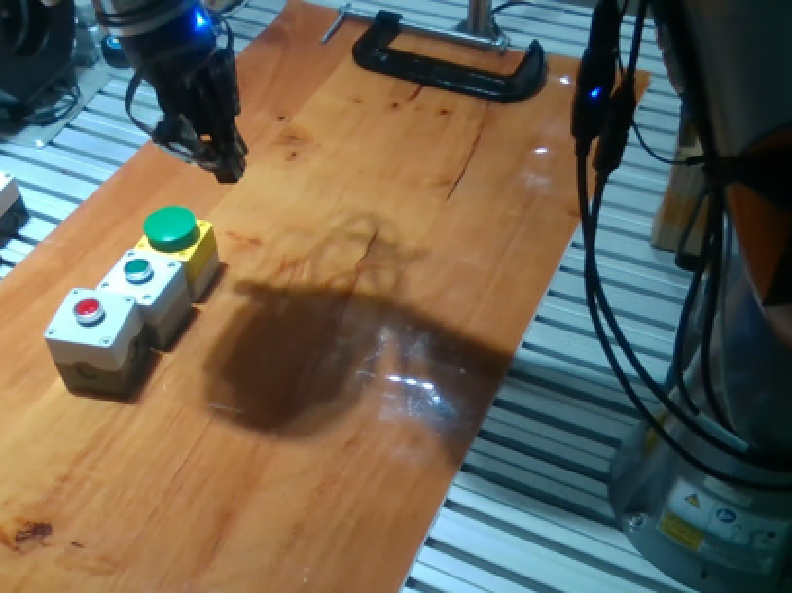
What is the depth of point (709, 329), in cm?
69.8
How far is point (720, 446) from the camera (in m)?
0.68
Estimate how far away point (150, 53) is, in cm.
71.6
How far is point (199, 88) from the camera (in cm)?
75.7
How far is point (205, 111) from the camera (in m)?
0.77
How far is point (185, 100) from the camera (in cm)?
75.4
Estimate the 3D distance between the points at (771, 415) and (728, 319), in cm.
7.9
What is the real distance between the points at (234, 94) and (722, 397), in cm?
49.3
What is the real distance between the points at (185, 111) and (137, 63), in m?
0.06
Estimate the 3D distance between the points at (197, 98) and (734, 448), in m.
0.52
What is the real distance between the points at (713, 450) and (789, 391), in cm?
7.1
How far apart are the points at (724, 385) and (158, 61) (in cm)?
51.0
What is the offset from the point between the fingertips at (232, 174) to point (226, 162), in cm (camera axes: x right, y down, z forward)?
-0.2, -0.5, -2.8
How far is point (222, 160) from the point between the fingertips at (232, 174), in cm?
3.1
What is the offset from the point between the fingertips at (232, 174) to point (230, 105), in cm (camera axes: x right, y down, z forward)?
0.2, -5.7, -2.8
